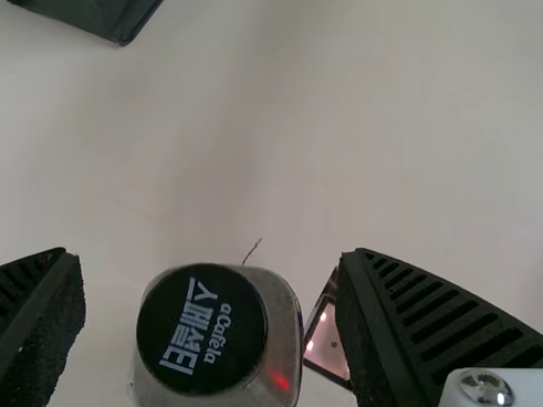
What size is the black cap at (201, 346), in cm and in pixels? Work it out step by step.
Physical span ≈ 3.8 cm
Opposite edges: (201, 264), (201, 395)
Apparent span = 395 − 264 = 131 px
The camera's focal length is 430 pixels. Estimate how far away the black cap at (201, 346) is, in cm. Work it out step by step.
Depth = focal length × physical span ÷ apparent span = 430 × 3.8 ÷ 131 = 12.5 cm
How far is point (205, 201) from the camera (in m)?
0.321
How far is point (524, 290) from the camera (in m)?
0.290
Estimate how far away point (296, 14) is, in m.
0.382
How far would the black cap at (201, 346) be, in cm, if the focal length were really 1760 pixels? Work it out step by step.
Depth = focal length × physical span ÷ apparent span = 1760 × 3.8 ÷ 131 = 51.1 cm
